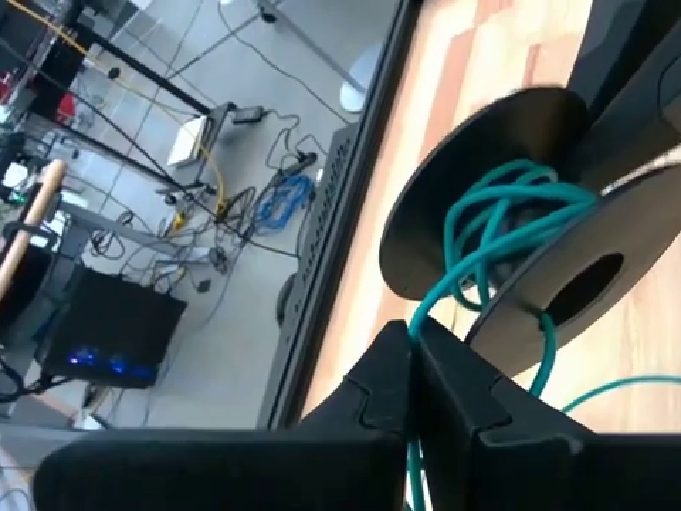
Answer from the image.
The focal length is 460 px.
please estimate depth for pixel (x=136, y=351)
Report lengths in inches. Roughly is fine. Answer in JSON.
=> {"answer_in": 90}
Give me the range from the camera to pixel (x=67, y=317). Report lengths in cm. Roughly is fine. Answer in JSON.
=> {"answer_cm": 211}
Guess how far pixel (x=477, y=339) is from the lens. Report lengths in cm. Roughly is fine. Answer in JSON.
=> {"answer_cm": 9}
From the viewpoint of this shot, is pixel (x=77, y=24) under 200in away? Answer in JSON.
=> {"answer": true}
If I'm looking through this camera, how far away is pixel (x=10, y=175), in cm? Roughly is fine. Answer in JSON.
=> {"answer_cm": 221}
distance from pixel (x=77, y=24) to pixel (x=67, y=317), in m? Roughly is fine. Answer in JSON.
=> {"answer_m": 1.35}
